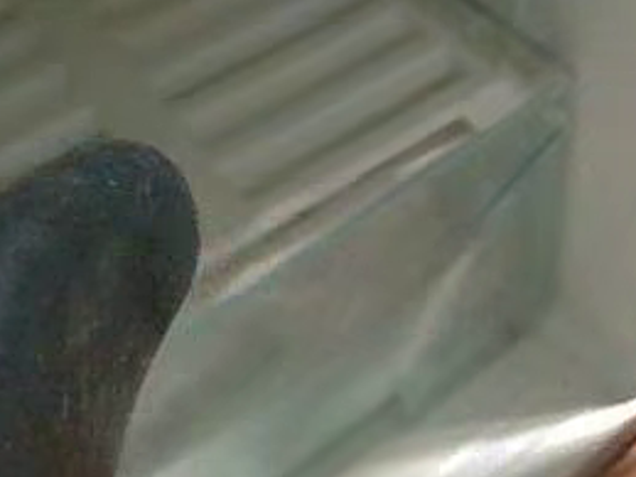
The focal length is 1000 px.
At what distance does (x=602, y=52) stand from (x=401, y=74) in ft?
0.330

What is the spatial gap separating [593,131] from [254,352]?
212 mm

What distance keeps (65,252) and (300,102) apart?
421mm

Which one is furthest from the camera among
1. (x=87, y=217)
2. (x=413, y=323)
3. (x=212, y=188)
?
(x=413, y=323)

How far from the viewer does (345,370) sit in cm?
57.7

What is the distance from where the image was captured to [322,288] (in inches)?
20.00

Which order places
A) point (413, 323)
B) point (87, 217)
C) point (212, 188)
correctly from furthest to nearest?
point (413, 323), point (212, 188), point (87, 217)

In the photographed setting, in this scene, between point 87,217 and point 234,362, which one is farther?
point 234,362

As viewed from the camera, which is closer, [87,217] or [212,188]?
[87,217]

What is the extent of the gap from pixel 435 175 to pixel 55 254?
431 mm

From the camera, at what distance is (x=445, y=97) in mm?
487

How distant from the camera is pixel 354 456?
64.8 cm

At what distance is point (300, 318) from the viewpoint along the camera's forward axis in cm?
51.4

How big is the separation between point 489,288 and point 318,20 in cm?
20.7

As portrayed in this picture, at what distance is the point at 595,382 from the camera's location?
668 millimetres

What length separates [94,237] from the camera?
82 mm

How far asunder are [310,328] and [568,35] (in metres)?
0.199

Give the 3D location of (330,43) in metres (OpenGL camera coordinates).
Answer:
(0.006, 0.100, -0.516)

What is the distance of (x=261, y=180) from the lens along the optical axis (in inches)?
18.40

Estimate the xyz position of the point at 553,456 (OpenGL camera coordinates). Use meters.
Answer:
(0.151, -0.140, -0.647)

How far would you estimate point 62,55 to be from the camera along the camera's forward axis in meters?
0.529

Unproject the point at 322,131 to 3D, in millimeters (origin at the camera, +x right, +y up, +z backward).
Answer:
(2, 51, -482)
